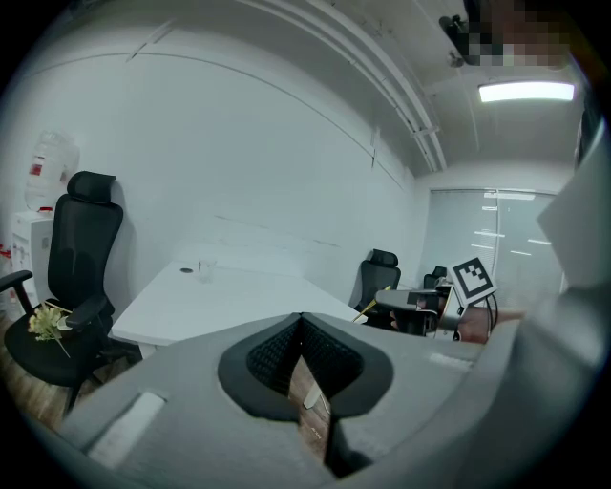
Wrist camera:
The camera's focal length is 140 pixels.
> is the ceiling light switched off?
no, it's lit up.
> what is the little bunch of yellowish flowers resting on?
it's on the seat of the black office chair on the left.
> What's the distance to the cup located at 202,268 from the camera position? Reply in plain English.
In camera coordinates, the cup located at 202,268 has a depth of 0.563 m.
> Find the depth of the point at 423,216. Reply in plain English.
The camera's distance to the point at 423,216 comes out to 2.052 m.
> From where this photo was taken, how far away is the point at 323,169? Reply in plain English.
The camera is separated from the point at 323,169 by 1.128 m.
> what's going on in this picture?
a fisheye view from a gripper shows an office-like room with a white table, black mesh chairs, a water dispenser, and another device with a black-and-white square marker on it.
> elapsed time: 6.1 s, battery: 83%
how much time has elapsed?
6.1 s
